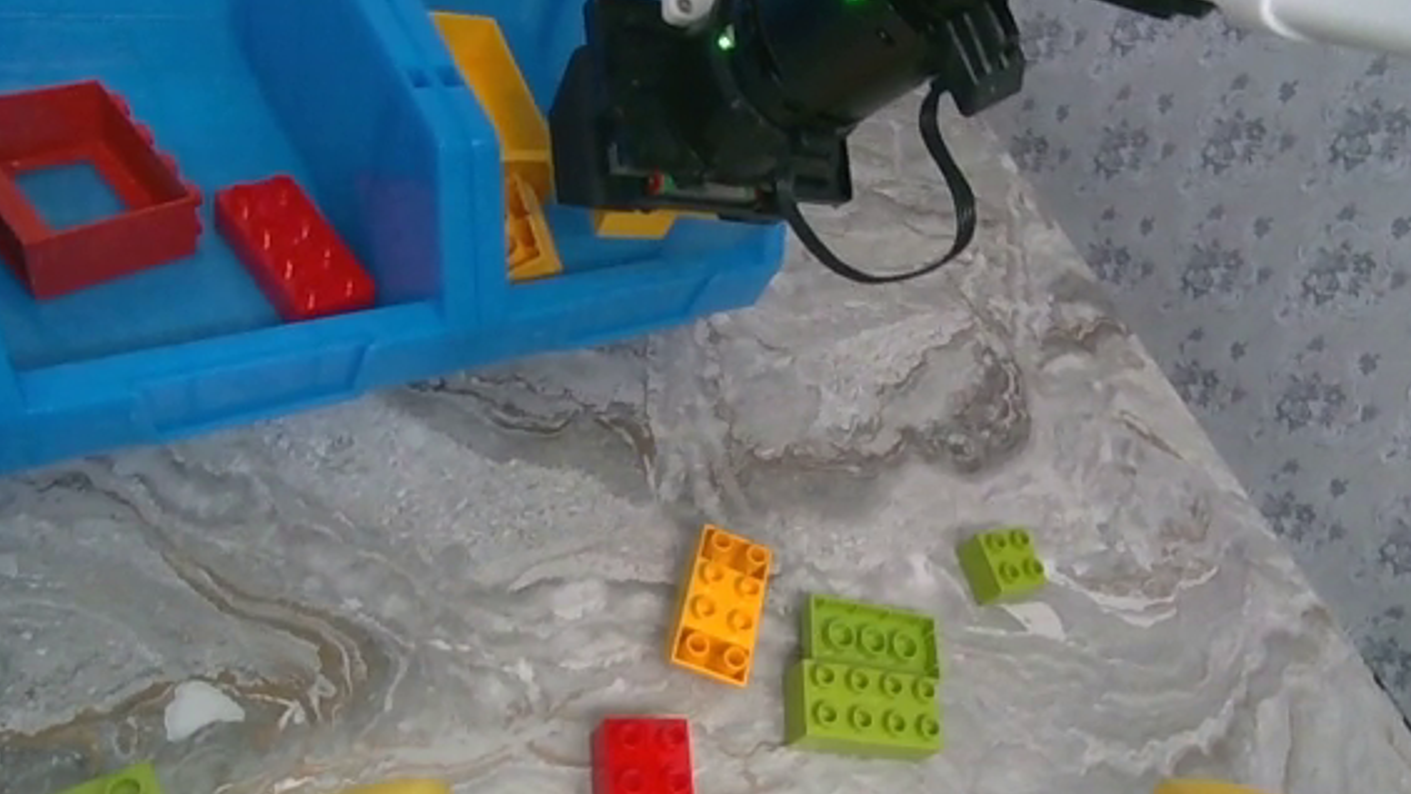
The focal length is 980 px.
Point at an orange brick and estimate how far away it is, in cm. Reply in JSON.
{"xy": [722, 602], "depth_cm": 39.3}
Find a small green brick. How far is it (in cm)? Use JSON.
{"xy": [1002, 563], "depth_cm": 47.3}
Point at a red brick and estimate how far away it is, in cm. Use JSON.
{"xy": [293, 245], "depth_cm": 38.2}
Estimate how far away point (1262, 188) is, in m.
0.660
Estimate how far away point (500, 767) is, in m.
0.341
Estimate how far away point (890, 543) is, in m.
0.474
